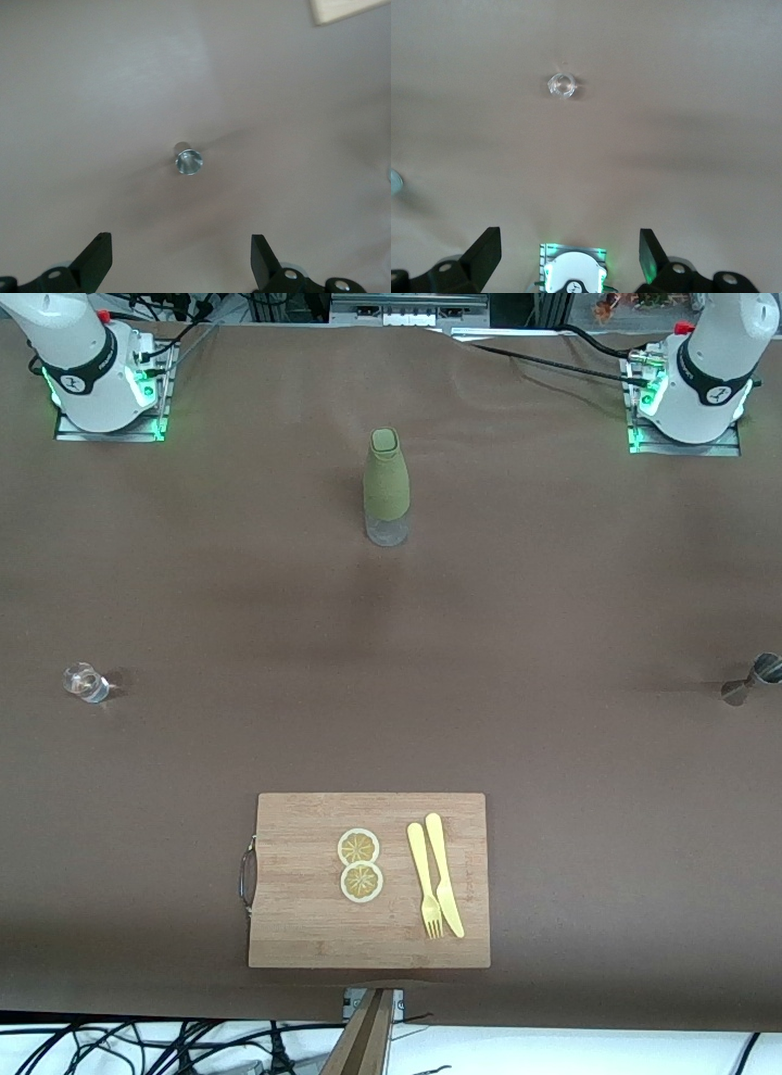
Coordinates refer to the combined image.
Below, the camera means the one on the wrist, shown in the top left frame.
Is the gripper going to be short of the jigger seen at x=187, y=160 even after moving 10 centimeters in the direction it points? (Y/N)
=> Y
